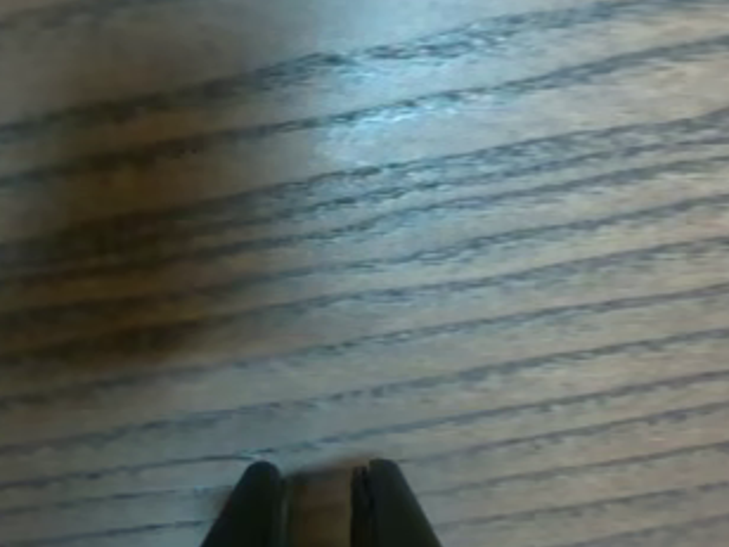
Kindly provide the distance between the spot at [604, 422] and the spot at [128, 287]. In millimetres, please. -> roughly 81mm
Kindly provide the distance between the spot at [420, 327] and the spot at [685, 377]. In millimetres, please. -> roughly 47mm
Kindly provide the distance between the spot at [498, 95] and the spot at [595, 377]. In millimetres, please. -> roughly 49mm
How far is the spot at [498, 95] from me, looking through this camera (millimetres)? -> 119mm, roughly.
depth of the spot at [595, 377]
In millimetres, please. -> Its depth is about 131mm.
